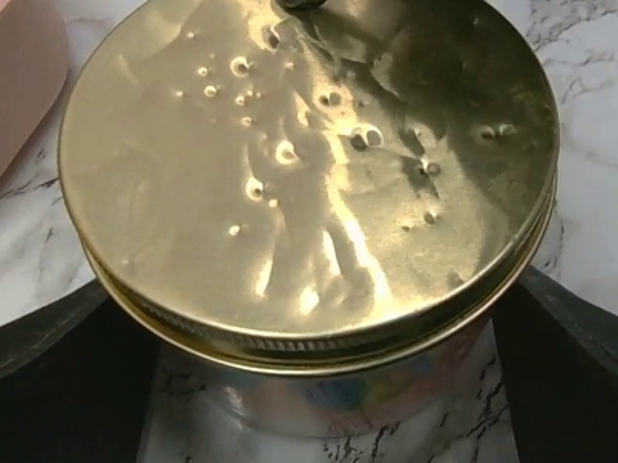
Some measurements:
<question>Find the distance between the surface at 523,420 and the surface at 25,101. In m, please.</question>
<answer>0.142 meters.</answer>
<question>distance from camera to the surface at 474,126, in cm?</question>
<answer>9.3 centimeters.</answer>
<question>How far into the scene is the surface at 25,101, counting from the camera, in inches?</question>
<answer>6.3 inches.</answer>
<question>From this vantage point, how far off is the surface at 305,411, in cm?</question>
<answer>11.6 centimeters.</answer>
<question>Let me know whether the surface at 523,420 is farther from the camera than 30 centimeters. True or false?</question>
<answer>False.</answer>
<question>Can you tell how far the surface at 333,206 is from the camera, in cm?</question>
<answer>8.9 centimeters.</answer>
